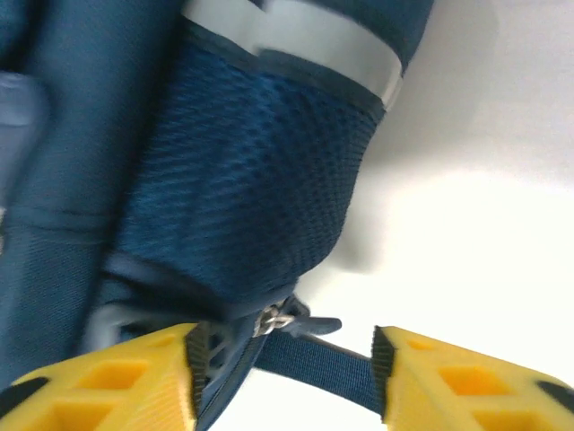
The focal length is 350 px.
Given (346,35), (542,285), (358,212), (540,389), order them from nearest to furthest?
(540,389)
(346,35)
(542,285)
(358,212)

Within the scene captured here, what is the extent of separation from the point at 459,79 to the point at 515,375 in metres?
0.132

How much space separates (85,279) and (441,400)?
0.081 m

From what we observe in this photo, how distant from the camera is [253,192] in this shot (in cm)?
8.7

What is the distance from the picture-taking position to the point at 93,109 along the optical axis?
0.249ft

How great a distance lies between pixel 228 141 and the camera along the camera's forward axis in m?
0.085

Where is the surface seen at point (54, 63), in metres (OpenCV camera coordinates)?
(-0.049, -0.032, 0.074)

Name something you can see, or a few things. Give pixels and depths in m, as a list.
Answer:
- strap (314,360): 0.196 m

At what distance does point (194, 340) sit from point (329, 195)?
52 millimetres

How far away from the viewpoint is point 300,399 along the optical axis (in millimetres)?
203

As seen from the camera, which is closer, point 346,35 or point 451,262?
point 346,35

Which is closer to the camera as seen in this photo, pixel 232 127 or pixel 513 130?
pixel 232 127

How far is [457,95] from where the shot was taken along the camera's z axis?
15.6 centimetres

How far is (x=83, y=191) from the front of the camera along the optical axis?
0.080 meters

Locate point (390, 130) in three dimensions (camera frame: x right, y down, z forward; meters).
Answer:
(0.052, -0.040, 0.170)

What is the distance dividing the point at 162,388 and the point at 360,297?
0.134m

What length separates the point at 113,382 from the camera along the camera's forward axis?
72 millimetres

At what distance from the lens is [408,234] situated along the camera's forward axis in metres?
0.169
